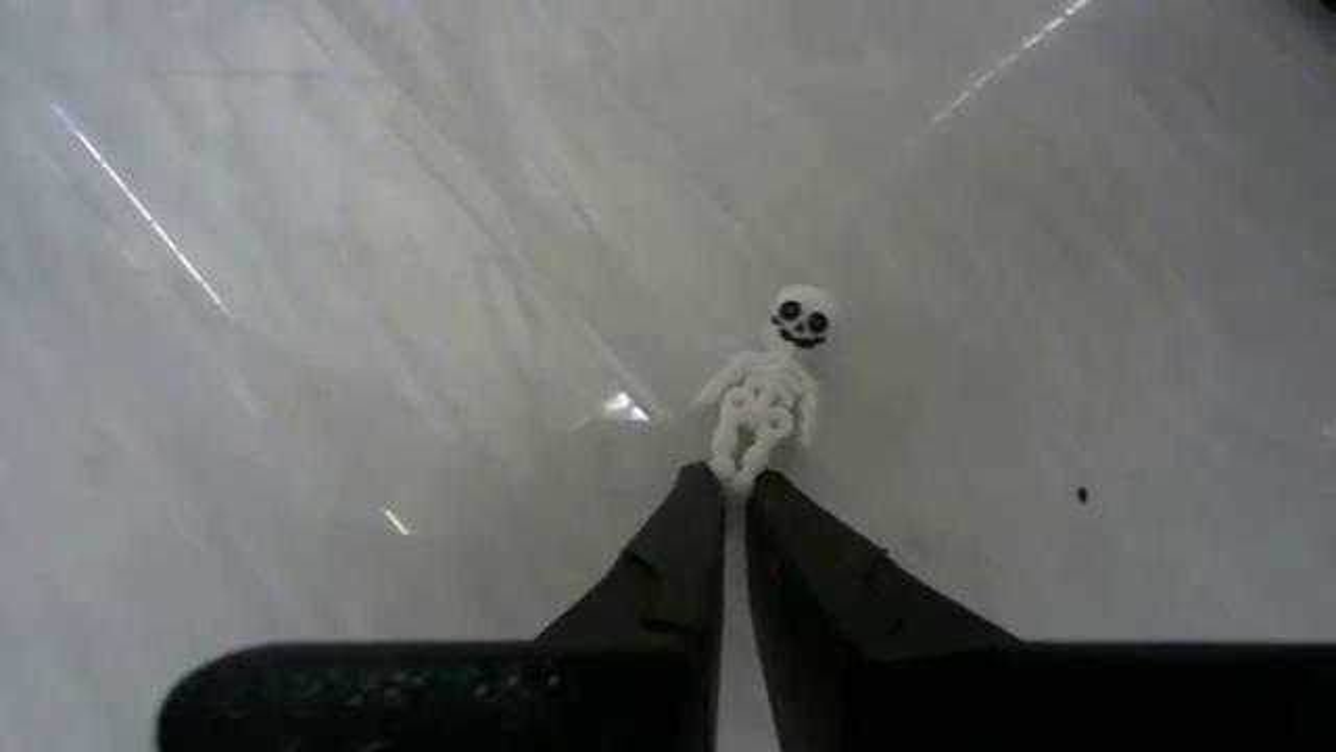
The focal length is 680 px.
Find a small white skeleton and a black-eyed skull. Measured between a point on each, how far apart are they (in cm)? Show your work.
Small white skeleton: at (762, 385), depth ~ 10.7 cm
Black-eyed skull: at (804, 306), depth ~ 11.1 cm
Difference in the image plane ~ 1.5 cm
Depth difference = 11.1 - 10.7 = 0.4 cm
Straight-line distance = sqrt(difference in the image plane**2 + depth difference**2) = sqrt(1.5**2 + 0.4**2) = 1.6 cm
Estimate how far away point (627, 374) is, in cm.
10.6
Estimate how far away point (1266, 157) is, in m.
0.125
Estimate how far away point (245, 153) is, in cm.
10.5
